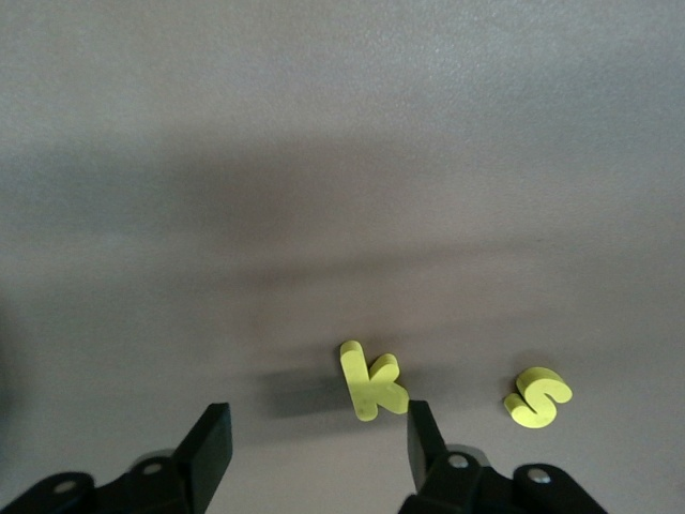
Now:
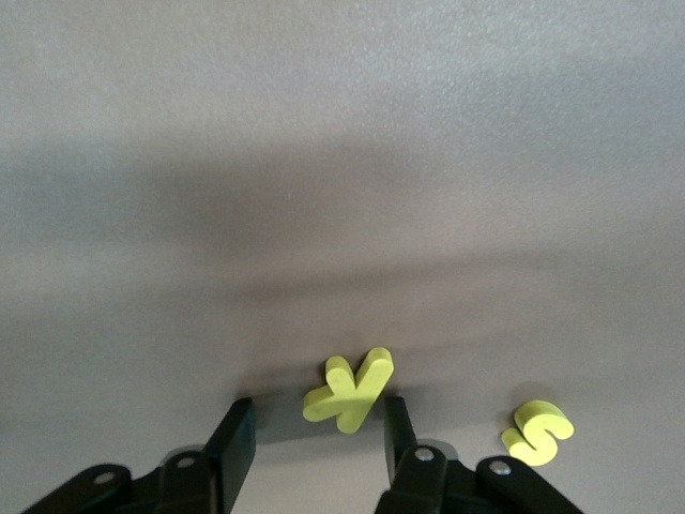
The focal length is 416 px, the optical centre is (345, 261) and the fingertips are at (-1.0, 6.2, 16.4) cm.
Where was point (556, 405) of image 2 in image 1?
[555, 371]
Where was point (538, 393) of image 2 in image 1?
[538, 360]
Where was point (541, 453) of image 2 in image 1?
[541, 416]
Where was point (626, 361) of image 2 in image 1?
[621, 330]
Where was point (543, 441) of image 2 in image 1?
[543, 405]
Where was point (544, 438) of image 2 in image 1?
[544, 402]
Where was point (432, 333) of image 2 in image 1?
[436, 311]
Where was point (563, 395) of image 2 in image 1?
[562, 362]
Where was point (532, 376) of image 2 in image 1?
[532, 344]
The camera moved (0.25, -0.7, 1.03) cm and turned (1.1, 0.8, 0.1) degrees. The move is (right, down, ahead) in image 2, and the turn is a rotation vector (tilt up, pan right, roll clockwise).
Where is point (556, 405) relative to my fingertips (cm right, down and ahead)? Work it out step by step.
In image 1: (555, 371)
Lens distortion: small
With the camera's turn undone = (555, 371) rotated by (-1.1, -0.8, -0.1) degrees = (549, 378)
Parallax in y = 378 − 405 = -27 px
Pixels from centre = 378 − 261 = 117 px
Depth = (focal length × move down − pixels from centre × move ahead) ÷ parallax = (416 × (-0.7) − 117 × 1.03) ÷ (-27) = (-291.2 − 120.51) ÷ (-27) = -411.71 ÷ (-27) = 15.2 cm
Right of the camera = (x − centre x) × depth ÷ focal length = (556 − 345) × 15.2 ÷ 416 = 7.7 cm
Down from the camera = (y − centre y) × depth ÷ focal length = (405 − 261) × 15.2 ÷ 416 = 5.3 cm
Offset = (right, down, depth) − fingertips = (7.7, 5.3, 15.2) − (-1.0, 6.2, 16.4) = (8.7, -0.9, -1.2) cm
Between the fingers? no
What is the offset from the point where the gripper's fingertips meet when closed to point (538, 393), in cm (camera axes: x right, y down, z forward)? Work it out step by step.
In image 1: (538, 360)
Lens distortion: small
With the camera's turn undone = (538, 360) rotated by (-1.1, -0.8, -0.1) degrees = (532, 367)
Parallax in y = 367 − 393 = -26 px
Pixels from centre = 367 − 261 = 106 px
Depth = (focal length × move down − pixels from centre × move ahead) ÷ parallax = (416 × (-0.7) − 106 × 1.03) ÷ (-26) = (-291.2 − 109.18) ÷ (-26) = -400.38 ÷ (-26) = 15.4 cm
Right of the camera = (x − centre x) × depth ÷ focal length = (538 − 345) × 15.4 ÷ 416 = 7.1 cm
Down from the camera = (y − centre y) × depth ÷ focal length = (393 − 261) × 15.4 ÷ 416 = 4.9 cm
Offset = (right, down, depth) − fingertips = (7.1, 4.9, 15.4) − (-1.0, 6.2, 16.4) = (8.1, -1.3, -1.0) cm
Between the fingers? no
